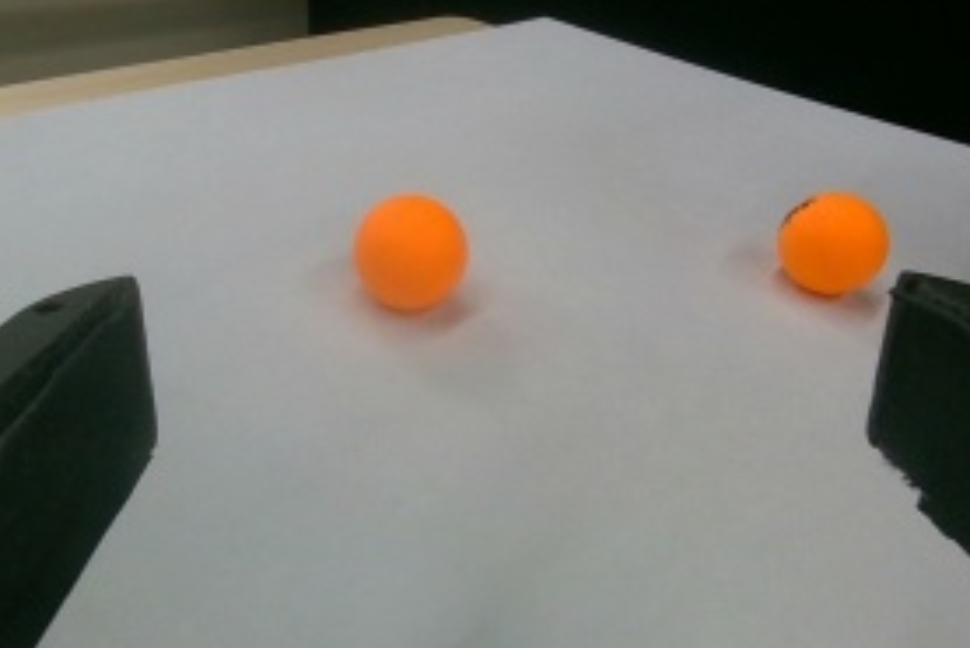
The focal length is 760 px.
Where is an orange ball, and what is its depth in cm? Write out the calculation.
Position in the image: (411, 250)
Endpoints: (355, 253), (467, 253)
Apparent span = 467 − 355 = 112 px
Actual span ≈ 3.8 cm
Distance from the camera = focal length × actual span / apparent span = 760 × 3.8 / 112 = 25.8 cm
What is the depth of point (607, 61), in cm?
56.3
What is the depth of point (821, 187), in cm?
40.3
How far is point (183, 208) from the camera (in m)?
0.317
